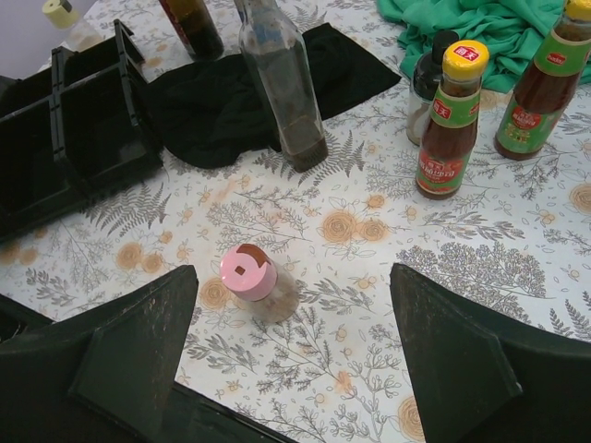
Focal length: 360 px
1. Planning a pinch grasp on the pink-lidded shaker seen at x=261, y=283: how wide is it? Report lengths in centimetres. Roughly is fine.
Roughly 4 cm
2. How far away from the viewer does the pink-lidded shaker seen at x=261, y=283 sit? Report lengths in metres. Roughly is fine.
Roughly 0.33 m
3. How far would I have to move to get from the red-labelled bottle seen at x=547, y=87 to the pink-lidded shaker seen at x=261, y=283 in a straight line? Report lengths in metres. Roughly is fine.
Roughly 0.33 m
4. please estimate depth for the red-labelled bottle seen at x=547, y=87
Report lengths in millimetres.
Roughly 339 mm
